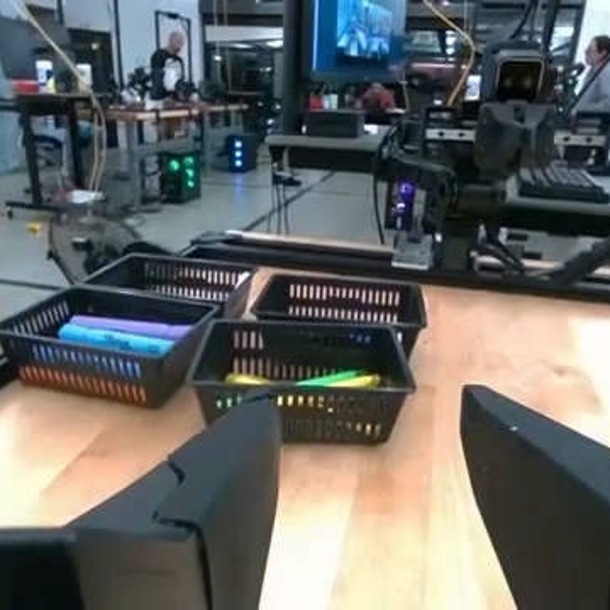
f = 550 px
### Please estimate the fingertips' distance from the basket near (288, 353). (Unit: cm)
36.9 cm

